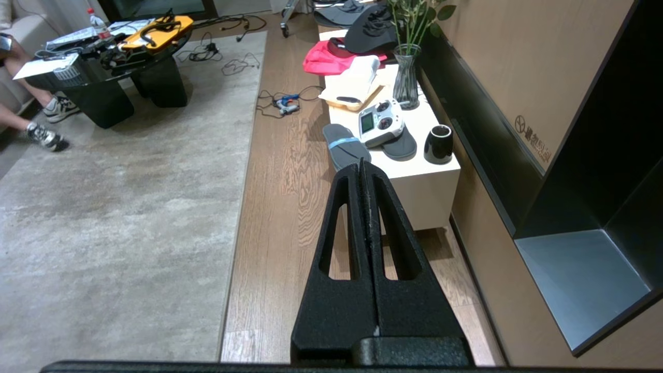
Q: Identify whichever of the point at [278, 114] and the point at [601, 49] lies farther from the camera.
A: The point at [278, 114] is the more distant one.
